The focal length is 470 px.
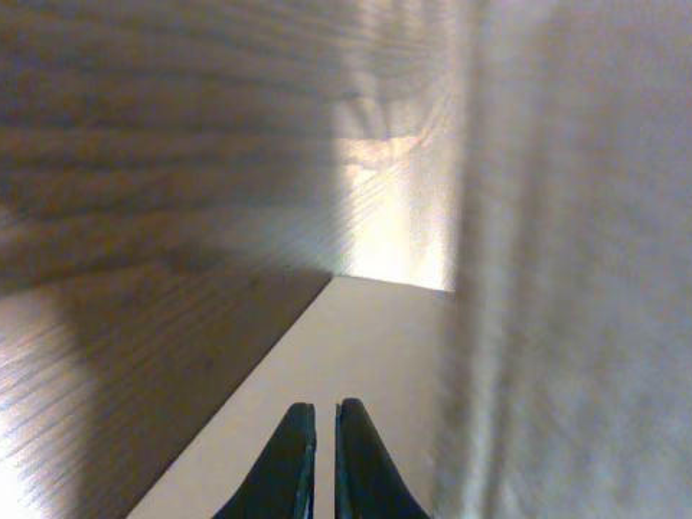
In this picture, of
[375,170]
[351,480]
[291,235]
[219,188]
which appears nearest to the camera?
[351,480]

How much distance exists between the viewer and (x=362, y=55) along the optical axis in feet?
0.925

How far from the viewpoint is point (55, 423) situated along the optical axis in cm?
11.5

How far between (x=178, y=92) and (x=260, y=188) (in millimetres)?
59

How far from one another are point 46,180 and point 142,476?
10.0 cm

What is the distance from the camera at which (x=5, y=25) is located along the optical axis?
0.299 feet

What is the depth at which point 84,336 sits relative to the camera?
12.0cm

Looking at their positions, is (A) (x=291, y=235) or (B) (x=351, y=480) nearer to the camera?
(B) (x=351, y=480)

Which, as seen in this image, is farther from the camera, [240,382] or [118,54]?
[240,382]

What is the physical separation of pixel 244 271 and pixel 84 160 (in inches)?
3.43

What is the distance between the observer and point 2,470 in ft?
0.340

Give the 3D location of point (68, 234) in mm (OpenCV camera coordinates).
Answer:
(-69, -6, 112)

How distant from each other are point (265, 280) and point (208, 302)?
0.043 metres

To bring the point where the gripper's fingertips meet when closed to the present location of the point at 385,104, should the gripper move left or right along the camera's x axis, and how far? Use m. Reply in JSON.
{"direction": "right", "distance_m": 0.034}

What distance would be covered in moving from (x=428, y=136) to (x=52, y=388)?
0.439 meters

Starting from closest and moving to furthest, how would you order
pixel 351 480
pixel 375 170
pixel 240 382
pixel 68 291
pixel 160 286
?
pixel 351 480
pixel 68 291
pixel 160 286
pixel 240 382
pixel 375 170

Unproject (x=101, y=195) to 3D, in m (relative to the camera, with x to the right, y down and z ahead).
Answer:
(-0.065, -0.017, 0.120)

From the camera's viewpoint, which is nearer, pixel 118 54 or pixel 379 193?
pixel 118 54

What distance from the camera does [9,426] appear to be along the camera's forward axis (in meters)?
0.104

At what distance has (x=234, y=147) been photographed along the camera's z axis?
0.568 ft

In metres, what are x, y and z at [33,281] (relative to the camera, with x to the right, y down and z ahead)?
(-0.073, 0.005, 0.105)

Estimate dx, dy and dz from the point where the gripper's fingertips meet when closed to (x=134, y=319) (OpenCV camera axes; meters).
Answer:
(-0.057, -0.016, 0.042)

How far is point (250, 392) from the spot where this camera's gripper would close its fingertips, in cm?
11.2

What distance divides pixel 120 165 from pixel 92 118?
14mm

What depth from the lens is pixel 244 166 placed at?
0.594 feet

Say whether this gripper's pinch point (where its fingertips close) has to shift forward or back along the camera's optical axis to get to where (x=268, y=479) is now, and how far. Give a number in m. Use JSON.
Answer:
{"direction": "back", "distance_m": 0.033}

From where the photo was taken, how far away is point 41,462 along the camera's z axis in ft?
0.370
